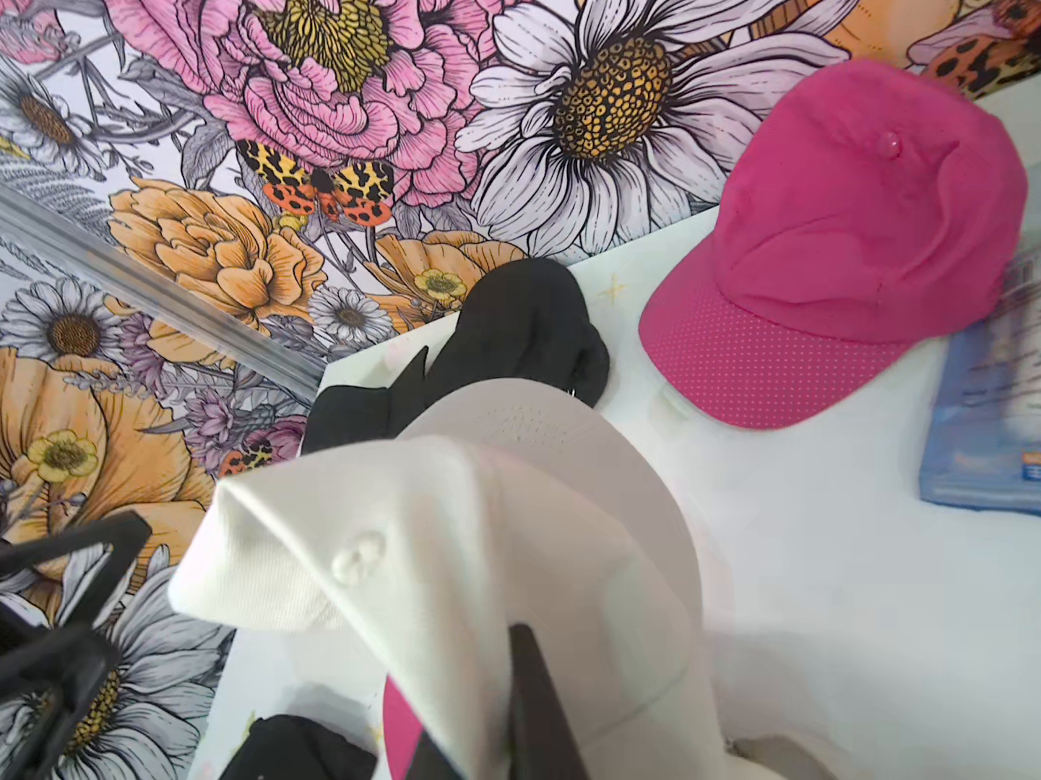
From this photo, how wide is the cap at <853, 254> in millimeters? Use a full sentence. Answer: In reality, the cap at <853, 254> is 170 millimetres wide.
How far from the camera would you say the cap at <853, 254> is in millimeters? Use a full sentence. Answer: The z-distance from the camera to the cap at <853, 254> is 278 millimetres.
